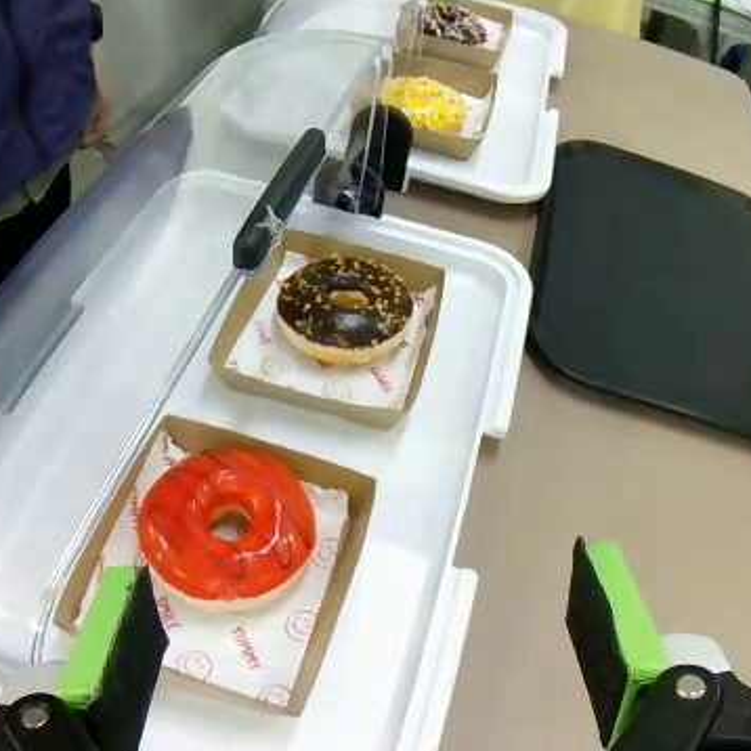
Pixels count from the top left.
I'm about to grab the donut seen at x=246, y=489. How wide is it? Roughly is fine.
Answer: 9 cm
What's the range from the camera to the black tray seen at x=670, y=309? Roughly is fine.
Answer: 59 cm
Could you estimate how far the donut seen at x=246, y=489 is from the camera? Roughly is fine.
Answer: 40 cm
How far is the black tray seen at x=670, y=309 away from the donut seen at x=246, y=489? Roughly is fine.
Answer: 40 cm
